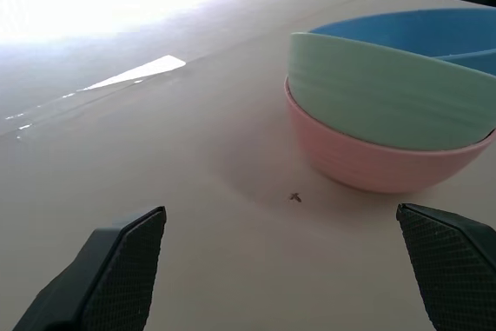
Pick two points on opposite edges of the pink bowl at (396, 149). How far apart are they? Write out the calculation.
Real size ≈ 10.0 cm
Opposite edges: (292, 126), (465, 165)
Size in pixels = √((465 - 292)² + (165 - 126)²) = 177 px
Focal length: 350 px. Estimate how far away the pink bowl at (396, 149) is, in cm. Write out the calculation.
Distance = focal length · real size / size in pixels = 350 · 10.0 / 177 = 19.8 cm
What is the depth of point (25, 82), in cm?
33.7
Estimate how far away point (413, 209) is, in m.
0.095
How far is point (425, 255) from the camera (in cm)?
8.8
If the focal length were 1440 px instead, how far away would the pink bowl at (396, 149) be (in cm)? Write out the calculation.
Distance = focal length · real size / size in pixels = 1440 · 10.0 / 177 = 81.4 cm
